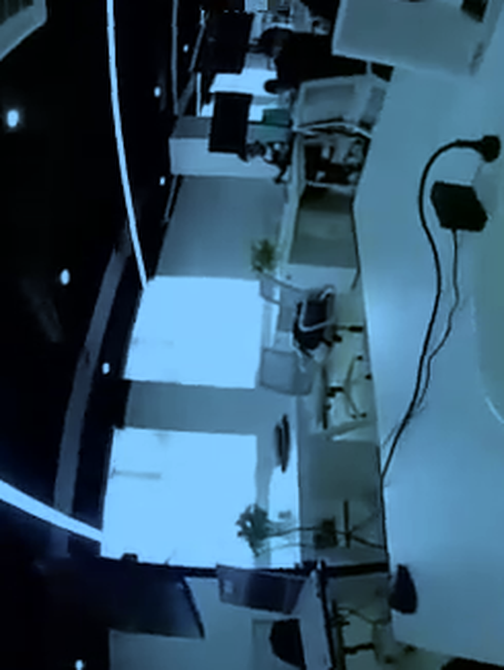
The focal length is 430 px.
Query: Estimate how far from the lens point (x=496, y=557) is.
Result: 0.39 m.
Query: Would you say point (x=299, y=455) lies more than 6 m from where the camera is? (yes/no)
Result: No.
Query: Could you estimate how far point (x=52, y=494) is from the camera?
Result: 3.80 m.
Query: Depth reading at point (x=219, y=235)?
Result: 6.17 m.
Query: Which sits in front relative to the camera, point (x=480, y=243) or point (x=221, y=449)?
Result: Point (x=480, y=243).
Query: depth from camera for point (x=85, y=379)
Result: 4.59 m.
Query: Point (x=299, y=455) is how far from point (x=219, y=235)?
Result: 4.40 m.
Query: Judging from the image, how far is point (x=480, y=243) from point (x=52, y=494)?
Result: 4.37 m.
